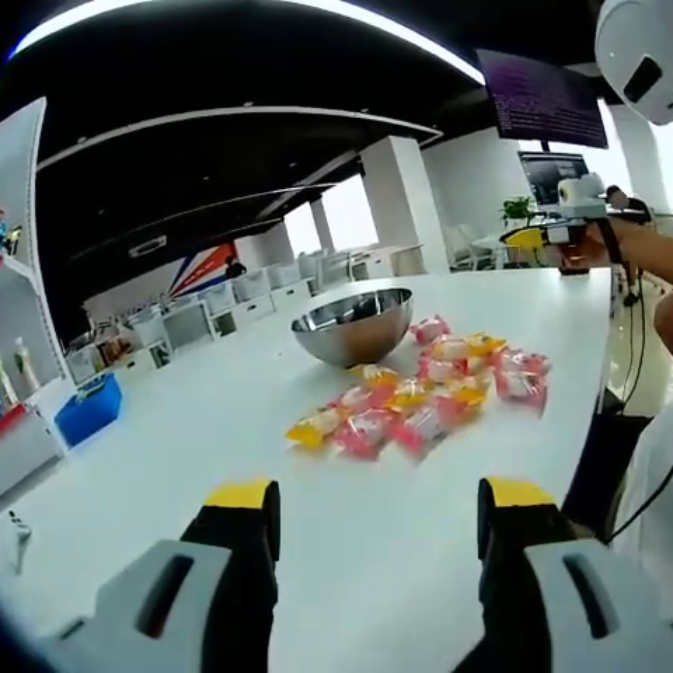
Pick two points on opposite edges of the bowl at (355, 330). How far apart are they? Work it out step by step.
Real span ≈ 16.2 cm
Edges: (301, 344), (411, 317)
Span in pixels = √((411 − 301)² + (344 − 317)²) = 113 px
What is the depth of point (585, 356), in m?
0.305
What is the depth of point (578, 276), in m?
0.628
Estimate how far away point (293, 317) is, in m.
1.038
